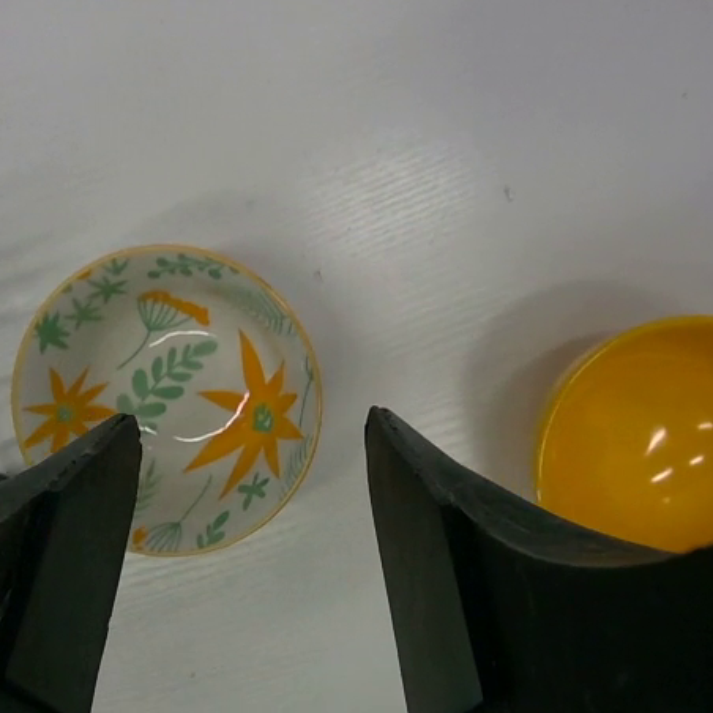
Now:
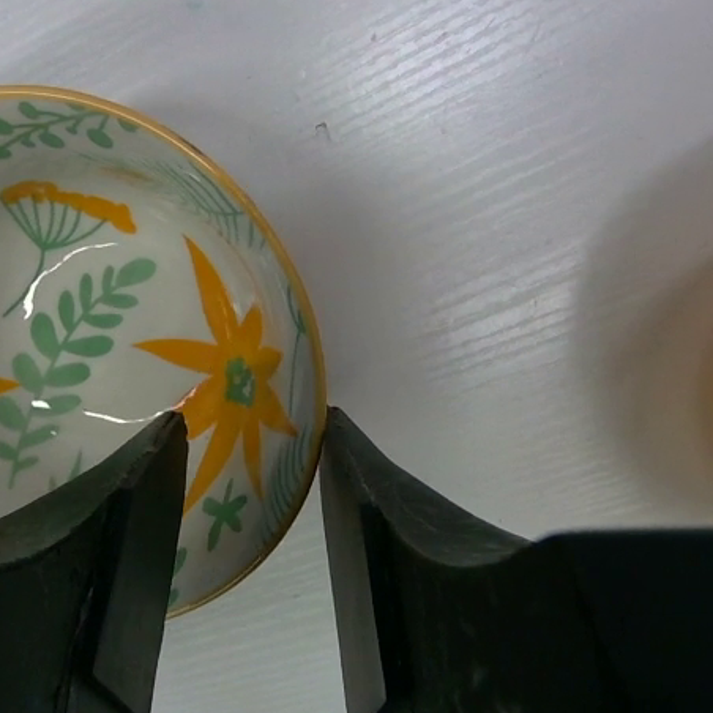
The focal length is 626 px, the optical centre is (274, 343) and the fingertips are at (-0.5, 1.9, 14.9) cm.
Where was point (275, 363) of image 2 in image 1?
[292, 401]
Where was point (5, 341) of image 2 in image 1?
[115, 385]
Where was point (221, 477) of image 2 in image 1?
[250, 471]
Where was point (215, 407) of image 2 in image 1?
[245, 433]
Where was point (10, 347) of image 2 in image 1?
[117, 389]
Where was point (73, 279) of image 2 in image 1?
[164, 350]
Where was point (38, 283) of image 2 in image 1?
[143, 350]
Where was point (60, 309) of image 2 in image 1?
[153, 368]
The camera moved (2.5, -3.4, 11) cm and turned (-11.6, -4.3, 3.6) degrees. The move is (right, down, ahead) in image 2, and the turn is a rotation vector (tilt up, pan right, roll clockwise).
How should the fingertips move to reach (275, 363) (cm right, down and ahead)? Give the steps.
Match in image 1: (292, 401)
Lens distortion: small
Without the rotation = (292, 401) rotated by (11.6, 4.3, -3.6) degrees = (339, 271)
Shift in y = 271 − 363 = -92 px
Pixels from centre = 271 − 343 = -72 px
Depth = (focal length × move down − pixels from centre × move ahead) ÷ shift = (626 × (-3.4) − (-72) × 11) ÷ (-92) = (-2128.4 − (-792)) ÷ (-92) = -1336.4 ÷ (-92) = 14.5 cm
Right of the camera = (x − centre x) × depth ÷ focal length = (275 − 274) × 14.5 ÷ 626 = 0.0 cm
Down from the camera = (y − centre y) × depth ÷ focal length = (363 − 343) × 14.5 ÷ 626 = 0.5 cm
From the fingertips = (right, down, depth) − fingertips = (0.0, 0.5, 14.5) − (-0.5, 1.9, 14.9) = (0.5, -1.4, -0.4) cm
Is that point where the fingertips would close? maybe
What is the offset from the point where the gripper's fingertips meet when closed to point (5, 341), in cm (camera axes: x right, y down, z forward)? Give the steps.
Match in image 1: (115, 385)
Lens distortion: small
Without the rotation = (115, 385) rotated by (11.6, 4.3, -3.6) degrees = (162, 266)
Shift in x = 162 − 5 = 157 px
Pixels from centre = 162 − 274 = -112 px
Depth = (focal length × move right − pixels from centre × move ahead) ÷ shift = (626 × 2.5 − (-112) × 11) ÷ 157 = (1565 − (-1232)) ÷ 157 = 2797 ÷ 157 = 17.8 cm
Right of the camera = (x − centre x) × depth ÷ focal length = (5 − 274) × 17.8 ÷ 626 = -7.6 cm
Down from the camera = (y − centre y) × depth ÷ focal length = (341 − 343) × 17.8 ÷ 626 = -0.1 cm
From the fingertips = (right, down, depth) − fingertips = (-7.6, -0.1, 17.8) − (-0.5, 1.9, 14.9) = (-7.1, -2.0, 2.9) cm
Is that point where the fingertips would close? no
